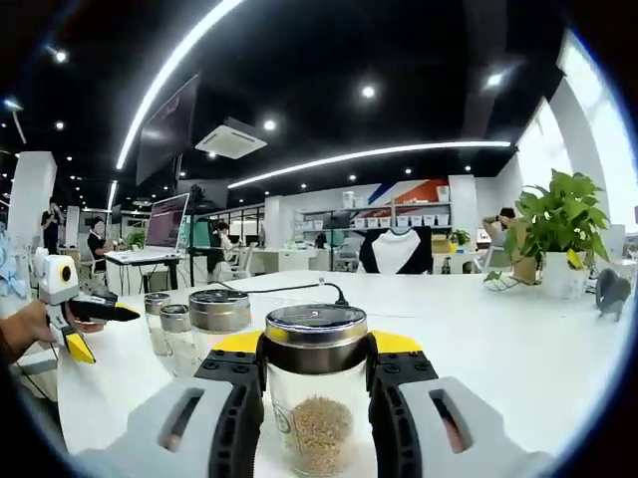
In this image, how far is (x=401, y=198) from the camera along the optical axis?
4379mm

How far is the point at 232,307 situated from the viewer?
0.14 meters

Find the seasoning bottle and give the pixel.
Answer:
(317, 398)

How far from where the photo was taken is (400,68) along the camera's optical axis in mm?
1591

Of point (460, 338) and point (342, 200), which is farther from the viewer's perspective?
point (342, 200)

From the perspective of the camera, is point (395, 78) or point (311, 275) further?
point (395, 78)

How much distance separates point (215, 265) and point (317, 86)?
231.5 centimetres

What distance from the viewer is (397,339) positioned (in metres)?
0.09

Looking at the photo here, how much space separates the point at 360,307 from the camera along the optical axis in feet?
1.62

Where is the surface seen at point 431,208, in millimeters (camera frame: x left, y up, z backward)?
(-2365, 654, -3947)

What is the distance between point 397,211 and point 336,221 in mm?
1598

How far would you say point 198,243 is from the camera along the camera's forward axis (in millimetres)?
1649

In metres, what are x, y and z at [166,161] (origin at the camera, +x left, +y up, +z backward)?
(0.588, 0.304, -0.625)

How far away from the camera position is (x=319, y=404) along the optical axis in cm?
7.9

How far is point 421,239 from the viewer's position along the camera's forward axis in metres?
1.00

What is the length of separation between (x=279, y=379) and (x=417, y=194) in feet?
15.63

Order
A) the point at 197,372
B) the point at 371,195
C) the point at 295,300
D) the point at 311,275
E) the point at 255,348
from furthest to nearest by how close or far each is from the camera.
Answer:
the point at 371,195 > the point at 311,275 > the point at 295,300 > the point at 255,348 > the point at 197,372
